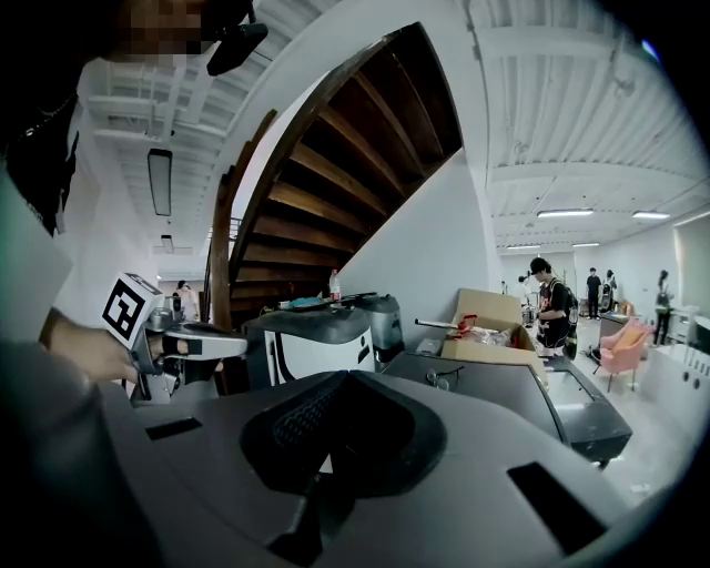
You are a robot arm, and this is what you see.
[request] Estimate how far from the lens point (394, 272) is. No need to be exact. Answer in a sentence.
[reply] Point (394, 272) appears at a camera distance of 1.7 metres.
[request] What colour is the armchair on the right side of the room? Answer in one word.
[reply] Pink
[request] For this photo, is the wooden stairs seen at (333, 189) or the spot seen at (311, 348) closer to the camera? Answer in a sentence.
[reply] For the wooden stairs seen at (333, 189) versus the spot seen at (311, 348), closer to the camera is the spot seen at (311, 348).
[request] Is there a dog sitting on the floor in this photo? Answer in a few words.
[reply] No, there isn't.
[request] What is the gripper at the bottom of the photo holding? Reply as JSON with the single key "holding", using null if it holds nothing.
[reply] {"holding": null}
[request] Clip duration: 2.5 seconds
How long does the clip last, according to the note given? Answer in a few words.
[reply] 2.5 seconds
